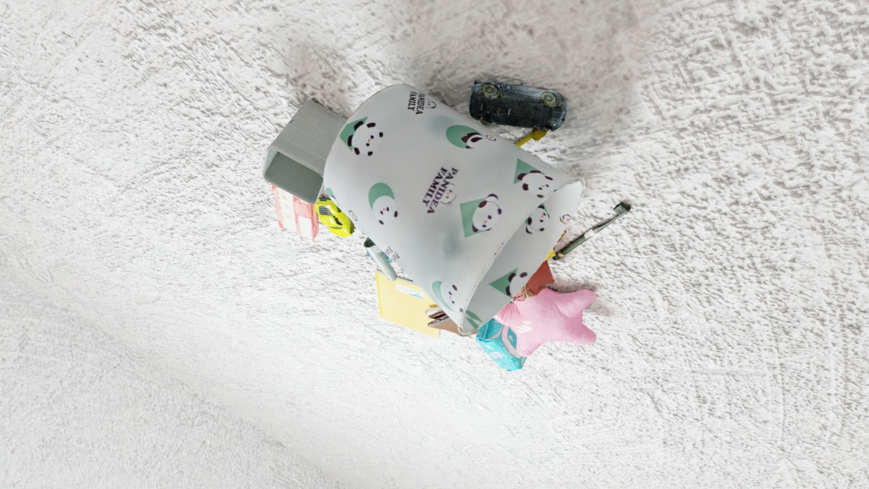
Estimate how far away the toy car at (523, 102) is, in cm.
76.0
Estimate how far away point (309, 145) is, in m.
0.87
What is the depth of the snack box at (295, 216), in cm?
115.2
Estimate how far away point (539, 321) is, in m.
1.05
